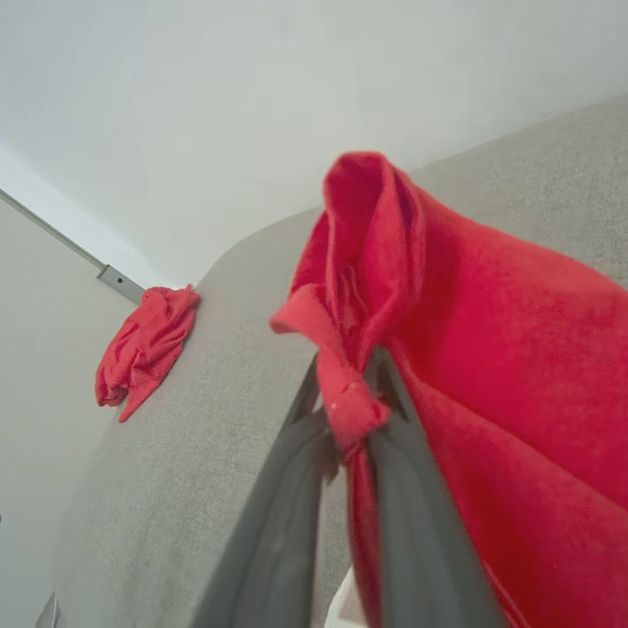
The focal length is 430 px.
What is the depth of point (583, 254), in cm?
22.2
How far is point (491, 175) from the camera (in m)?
0.32
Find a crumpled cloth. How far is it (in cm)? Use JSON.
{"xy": [151, 341], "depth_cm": 47.4}
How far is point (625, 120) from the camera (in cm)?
27.3
